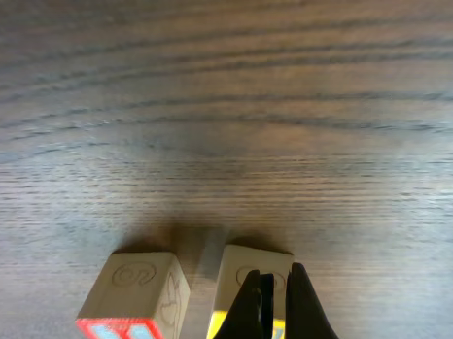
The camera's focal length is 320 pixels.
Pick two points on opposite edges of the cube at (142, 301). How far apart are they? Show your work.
Physical size: about 4.0 cm
Endpoints: (85, 301), (187, 301)
Size in pixels = 187 - 85 = 102 px
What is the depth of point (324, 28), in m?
0.079
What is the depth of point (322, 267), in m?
0.136
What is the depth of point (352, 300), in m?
0.150
